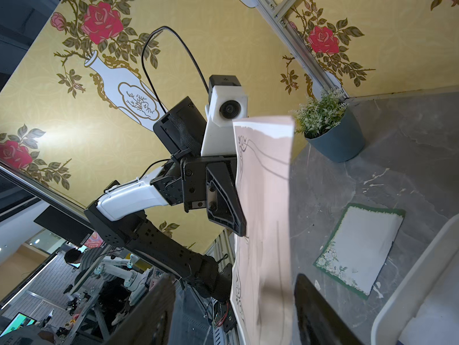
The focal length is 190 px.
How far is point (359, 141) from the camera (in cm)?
52.6
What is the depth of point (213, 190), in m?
0.21
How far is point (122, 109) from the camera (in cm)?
66.9
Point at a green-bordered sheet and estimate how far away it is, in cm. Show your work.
Location: (361, 247)
Opposite edges: (339, 282), (383, 208)
Apparent size = √((383 − 339)² + (282 − 208)²) = 86 px
Physical size ≈ 16.8 cm
Distance from the camera = focal length × physical size / apparent size = 190 × 16.8 / 86 = 37.1 cm
